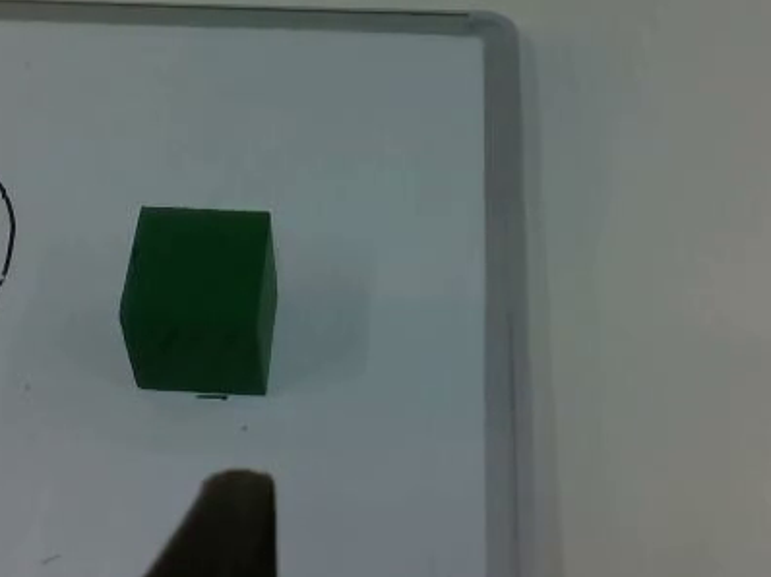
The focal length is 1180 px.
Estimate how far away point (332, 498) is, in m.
0.404
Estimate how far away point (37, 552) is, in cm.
39.5
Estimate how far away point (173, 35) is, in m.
0.569
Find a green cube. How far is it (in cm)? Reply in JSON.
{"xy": [198, 301], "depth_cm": 39.8}
